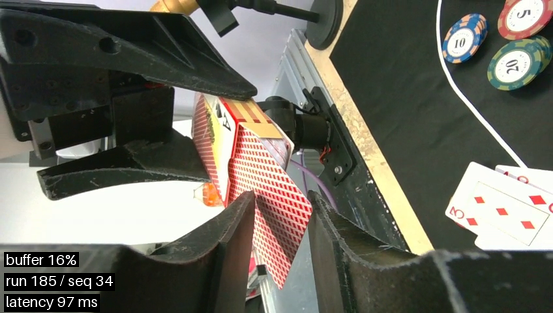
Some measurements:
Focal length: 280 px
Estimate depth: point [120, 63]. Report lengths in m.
0.149 m
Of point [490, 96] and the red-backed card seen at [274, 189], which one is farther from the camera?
point [490, 96]
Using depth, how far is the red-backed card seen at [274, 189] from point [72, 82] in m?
0.136 m
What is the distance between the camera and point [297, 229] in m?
0.123 m
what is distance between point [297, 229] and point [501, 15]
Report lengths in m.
0.281 m
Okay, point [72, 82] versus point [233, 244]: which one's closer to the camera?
point [233, 244]
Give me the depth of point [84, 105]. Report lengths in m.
0.175 m
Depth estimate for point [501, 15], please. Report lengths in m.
0.251 m
